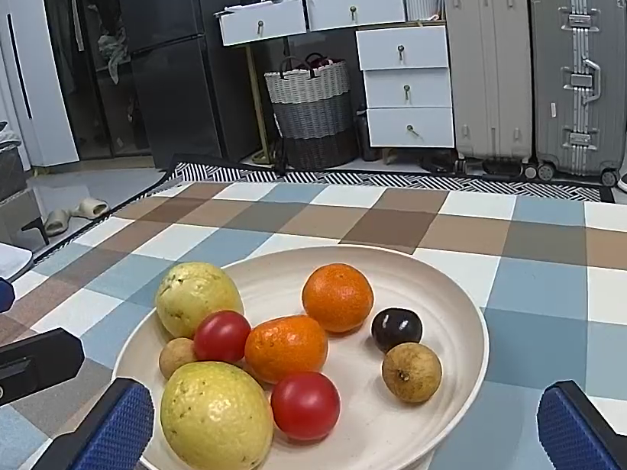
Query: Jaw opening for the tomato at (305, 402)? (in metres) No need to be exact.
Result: 0.03
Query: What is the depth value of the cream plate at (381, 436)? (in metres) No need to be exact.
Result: 0.21
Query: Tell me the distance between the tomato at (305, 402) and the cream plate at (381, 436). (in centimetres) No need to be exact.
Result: 4
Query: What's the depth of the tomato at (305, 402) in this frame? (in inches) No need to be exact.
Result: 8
